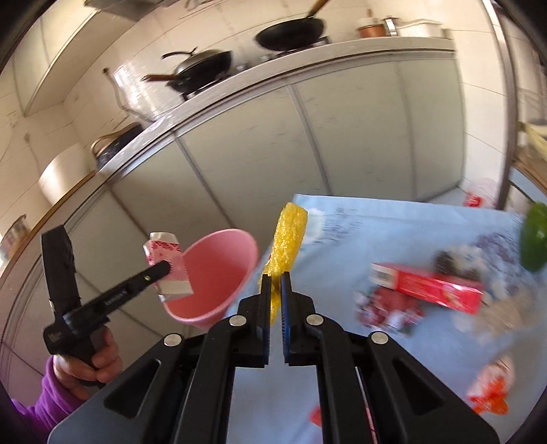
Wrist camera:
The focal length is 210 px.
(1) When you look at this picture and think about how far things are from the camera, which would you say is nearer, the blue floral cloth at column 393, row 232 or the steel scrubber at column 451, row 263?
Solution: The steel scrubber.
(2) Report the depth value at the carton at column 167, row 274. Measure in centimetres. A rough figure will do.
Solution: ~23 centimetres.
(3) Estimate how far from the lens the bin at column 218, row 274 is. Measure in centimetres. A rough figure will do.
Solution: ~50 centimetres.
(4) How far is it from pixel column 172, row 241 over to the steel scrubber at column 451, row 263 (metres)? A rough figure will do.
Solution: ~0.35 metres.
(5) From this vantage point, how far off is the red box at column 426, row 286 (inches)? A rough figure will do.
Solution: ~6 inches.
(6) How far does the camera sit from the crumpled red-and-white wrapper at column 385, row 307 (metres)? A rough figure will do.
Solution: ~0.18 metres.
